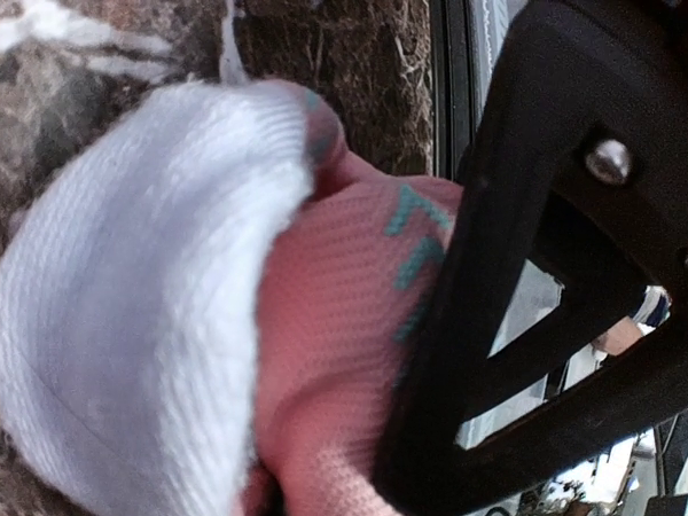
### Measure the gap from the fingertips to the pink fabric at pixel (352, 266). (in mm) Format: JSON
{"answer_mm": 65}

